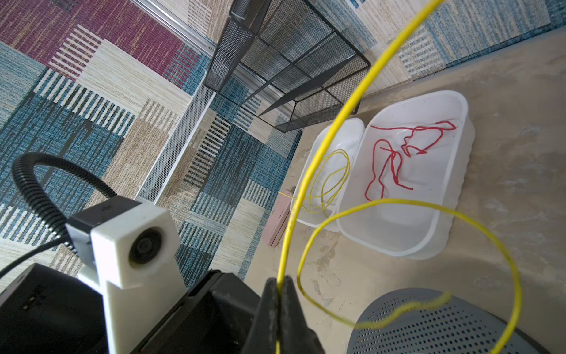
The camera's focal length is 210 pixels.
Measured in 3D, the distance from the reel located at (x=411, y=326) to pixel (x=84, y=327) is 29.8 cm.
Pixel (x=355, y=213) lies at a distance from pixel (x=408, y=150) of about 14.7 cm.
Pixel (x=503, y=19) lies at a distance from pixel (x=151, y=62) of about 81.4 cm.
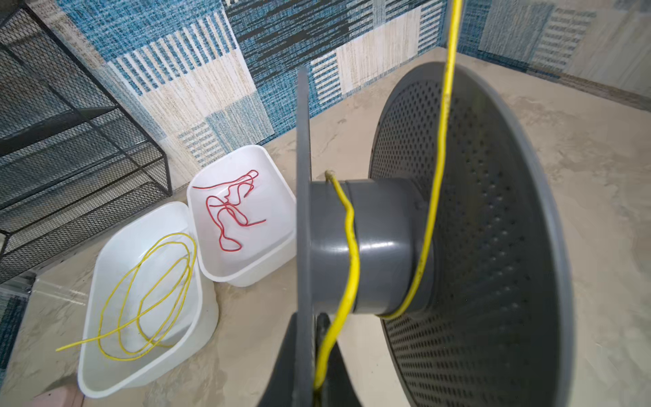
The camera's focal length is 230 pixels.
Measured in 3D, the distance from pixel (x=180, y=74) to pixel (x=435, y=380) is 54.2 cm.
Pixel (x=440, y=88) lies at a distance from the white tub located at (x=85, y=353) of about 45.2 cm.
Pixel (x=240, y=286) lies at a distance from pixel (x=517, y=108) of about 59.3 cm.
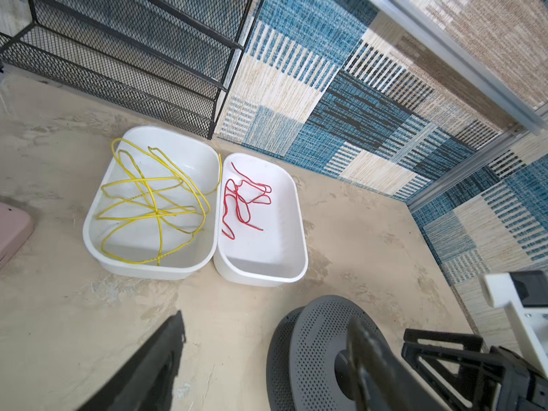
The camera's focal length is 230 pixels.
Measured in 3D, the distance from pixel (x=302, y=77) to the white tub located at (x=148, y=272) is 47.4 cm.
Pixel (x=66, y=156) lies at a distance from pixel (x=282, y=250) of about 40.4 cm.
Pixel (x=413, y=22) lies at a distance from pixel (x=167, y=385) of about 56.4 cm.
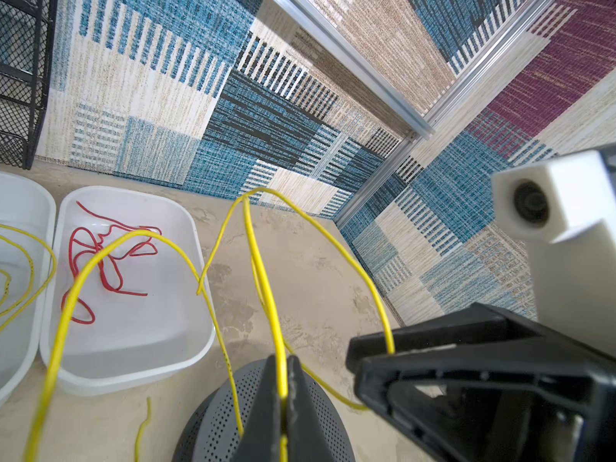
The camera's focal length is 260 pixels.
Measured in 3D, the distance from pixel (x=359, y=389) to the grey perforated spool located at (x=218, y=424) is 20.9 cm.
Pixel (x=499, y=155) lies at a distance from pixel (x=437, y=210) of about 17.9 cm.
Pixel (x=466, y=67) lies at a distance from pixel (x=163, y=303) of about 86.1 cm.
